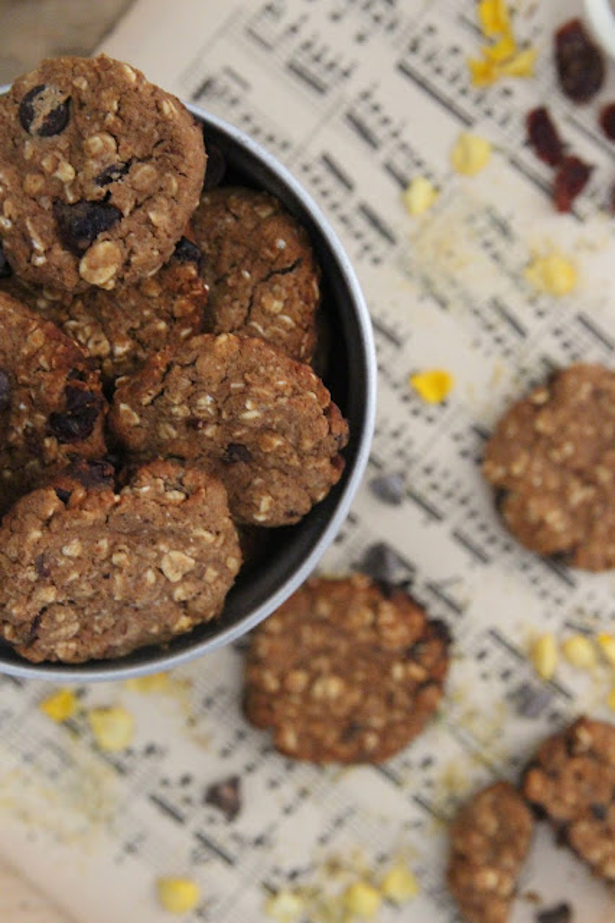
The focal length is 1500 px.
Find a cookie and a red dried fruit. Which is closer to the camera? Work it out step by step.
Cookie: at (237, 423), depth ≈ 31.3 cm
Red dried fruit: at (578, 62), depth ≈ 41.0 cm
Compare the depths: 31.3 < 41.0
Closer: cookie
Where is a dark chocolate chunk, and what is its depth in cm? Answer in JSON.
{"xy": [84, 222], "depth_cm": 30.5}
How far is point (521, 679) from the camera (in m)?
0.420
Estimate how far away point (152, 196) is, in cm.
30.7
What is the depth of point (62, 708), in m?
0.411
